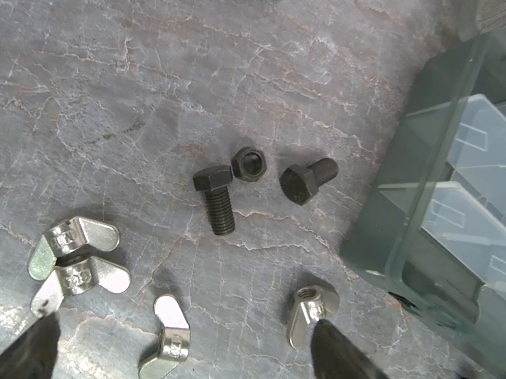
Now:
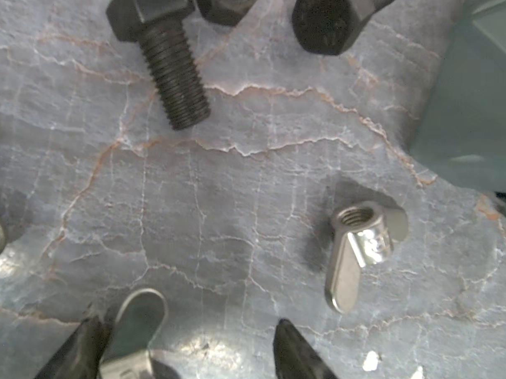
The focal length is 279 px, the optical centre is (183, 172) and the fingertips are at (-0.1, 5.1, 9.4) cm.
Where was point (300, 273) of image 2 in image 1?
[274, 323]
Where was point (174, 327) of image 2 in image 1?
[200, 344]
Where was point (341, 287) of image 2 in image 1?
[295, 335]
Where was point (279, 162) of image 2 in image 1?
[267, 255]
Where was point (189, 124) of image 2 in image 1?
[224, 234]
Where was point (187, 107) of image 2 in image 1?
[225, 227]
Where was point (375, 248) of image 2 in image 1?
[315, 313]
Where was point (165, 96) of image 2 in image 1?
[214, 219]
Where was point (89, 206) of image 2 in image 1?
[166, 268]
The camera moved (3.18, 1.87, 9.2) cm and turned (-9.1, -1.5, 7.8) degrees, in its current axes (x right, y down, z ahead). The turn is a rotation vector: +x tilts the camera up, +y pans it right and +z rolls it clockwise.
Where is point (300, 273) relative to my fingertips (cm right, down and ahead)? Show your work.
In image 1: (274, 323)
Lens distortion: small, but non-square pixels can throw off triangulation
Depth by eye ≈ 11.6 cm
Right of the camera ≈ 4.9 cm
Down from the camera ≈ 3.9 cm
Offset = (right, down, depth) - fingertips = (4.9, 3.9, 11.6) - (-0.1, 5.1, 9.4) = (5.0, -1.2, 2.2) cm
Between the fingers? no
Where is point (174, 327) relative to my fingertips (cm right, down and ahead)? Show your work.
In image 1: (200, 344)
Lens distortion: small
Corrected for the turn = (200, 344) rotated by (9.1, 1.5, -7.8) degrees = (224, 284)
Shift in x = 224 - 174 = 50 px
Pixels from centre = 224 - 183 = 41 px
Depth = (focal length · move right - pixels from centre · move ahead) / shift = (279 · 3.18 - 41 · 9.2) / 50 = (887.22 - 377.2) / 50 = 510.02 / 50 = 10.2 cm
Right of the camera ≈ -0.3 cm
Down from the camera ≈ 5.3 cm
Offset = (right, down, depth) - fingertips = (-0.3, 5.3, 10.2) - (-0.1, 5.1, 9.4) = (-0.2, 0.2, 0.8) cm
Between the fingers? maybe
